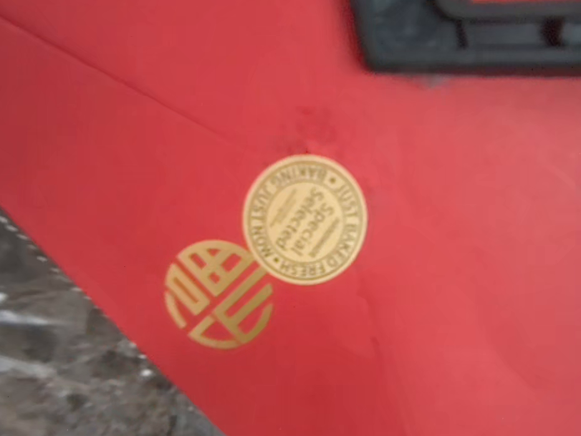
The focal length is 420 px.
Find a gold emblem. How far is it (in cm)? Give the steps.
Pixel: (224, 322)
Endpoints: (178, 254), (258, 334)
Size in pixels = √((258 - 178)² + (334 - 254)²) = 113 px
Real size ≈ 2.6 cm
Distance = focal length × real size / size in pixels = 420 × 2.6 / 113 = 9.7 cm
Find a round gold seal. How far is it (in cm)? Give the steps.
Pixel: (303, 208)
Endpoints: (261, 174), (350, 263)
Size in pixels = √((350 - 261)² + (263 - 174)²) = 126 px
Real size ≈ 2.7 cm
Distance = focal length × real size / size in pixels = 420 × 2.7 / 126 = 9.0 cm
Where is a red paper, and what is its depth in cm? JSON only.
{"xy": [548, 364], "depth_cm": 9.6}
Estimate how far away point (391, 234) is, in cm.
9.3
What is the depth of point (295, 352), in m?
0.103
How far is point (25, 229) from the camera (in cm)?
10.1
